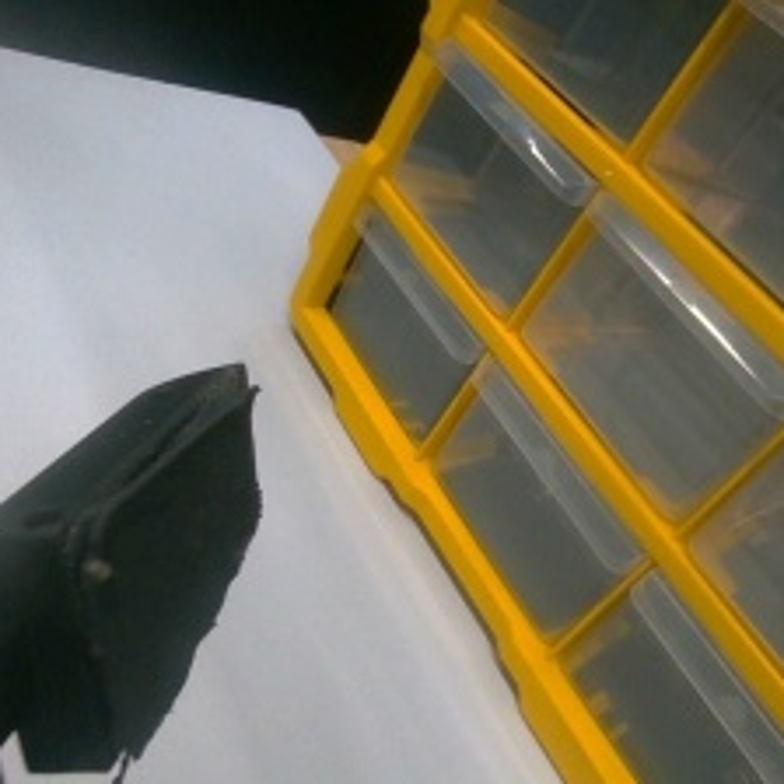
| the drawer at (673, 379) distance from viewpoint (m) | 0.303 |
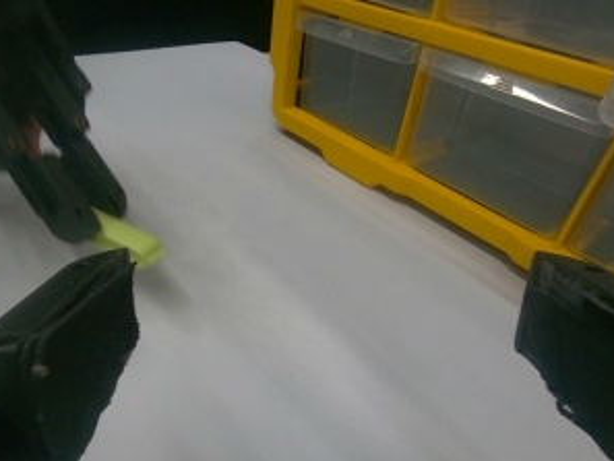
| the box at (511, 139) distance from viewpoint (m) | 0.261 |
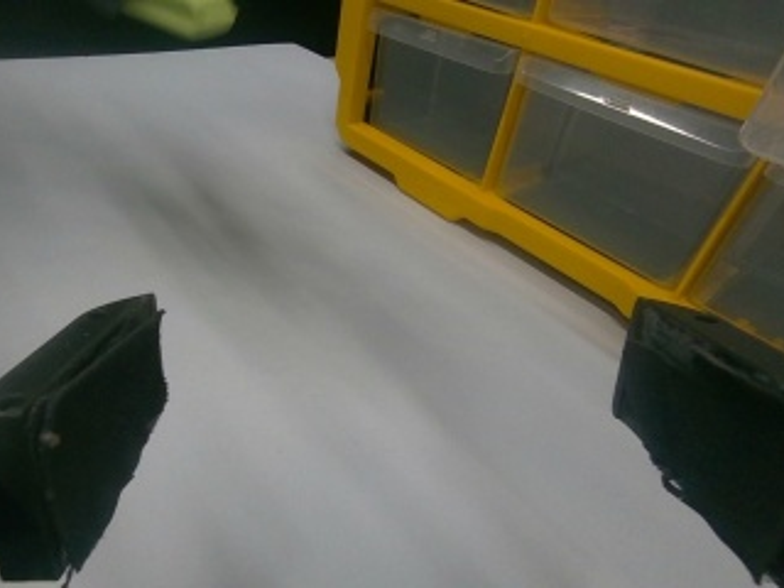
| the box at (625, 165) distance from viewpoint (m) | 0.256 |
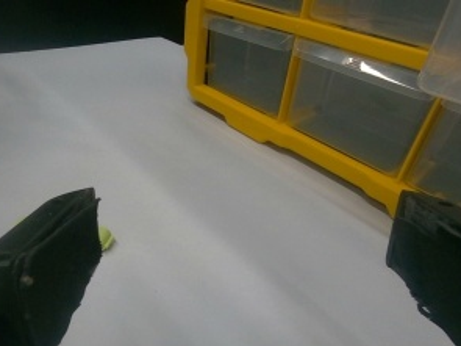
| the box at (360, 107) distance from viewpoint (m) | 0.270 |
